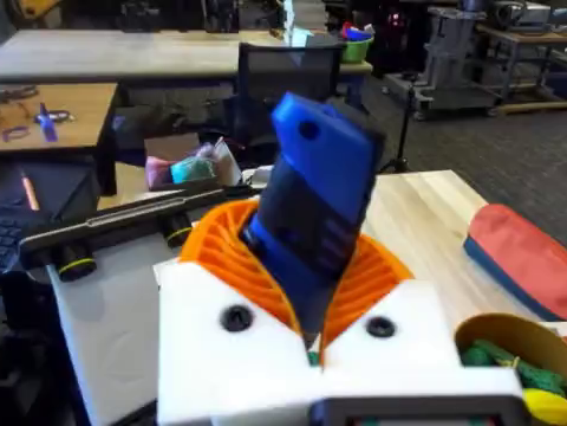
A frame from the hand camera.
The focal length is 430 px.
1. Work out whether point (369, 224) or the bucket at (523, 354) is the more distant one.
Point (369, 224), it's more distant.
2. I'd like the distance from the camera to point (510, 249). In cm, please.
Around 65.5 cm.
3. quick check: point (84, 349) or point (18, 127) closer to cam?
It's point (84, 349).
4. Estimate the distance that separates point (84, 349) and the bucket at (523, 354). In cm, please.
45.1 cm
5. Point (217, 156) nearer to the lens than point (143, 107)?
yes
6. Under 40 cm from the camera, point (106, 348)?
yes
